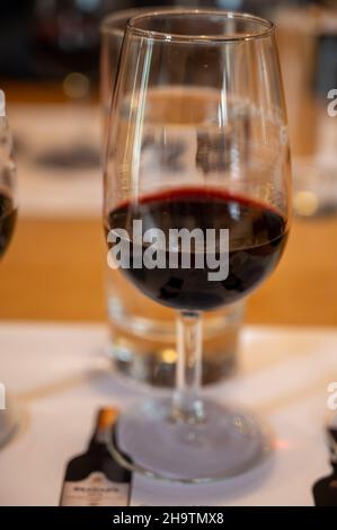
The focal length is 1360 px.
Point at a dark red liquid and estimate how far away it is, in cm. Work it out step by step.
Position in the image: (205, 214)
Edge pixels: (106, 230), (282, 246)
Span in the image = sqrt((282 - 106)^2 + (246 - 230)^2) = 177 px
True span ≈ 6.0 cm
Depth = focal length * true span / span in the image = 1360 * 6.0 / 177 = 46.1 cm
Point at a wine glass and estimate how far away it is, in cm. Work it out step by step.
Position in the image: (195, 212)
Edge pixels: (188, 479), (202, 12)
Span in the image = sqrt((202 - 188)^2 + (479 - 12)^2) = 467 px
True span ≈ 16.0 cm
Depth = focal length * true span / span in the image = 1360 * 16.0 / 467 = 46.6 cm
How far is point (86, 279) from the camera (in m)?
0.622
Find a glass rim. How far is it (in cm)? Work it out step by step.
Position in the image: (201, 38)
Edge pixels: (126, 25), (274, 27)
Span in the image = sqrt((274 - 126)^2 + (27 - 25)^2) = 148 px
True span ≈ 5.0 cm
Depth = focal length * true span / span in the image = 1360 * 5.0 / 148 = 45.9 cm
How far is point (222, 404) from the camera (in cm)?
53.0
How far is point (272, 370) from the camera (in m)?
0.548
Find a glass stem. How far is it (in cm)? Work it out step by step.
Position in the image: (188, 368)
Edge pixels: (187, 421), (189, 311)
Span in the image = sqrt((189 - 187)^2 + (421 - 311)^2) = 110 px
True span ≈ 4.0 cm
Depth = focal length * true span / span in the image = 1360 * 4.0 / 110 = 49.5 cm
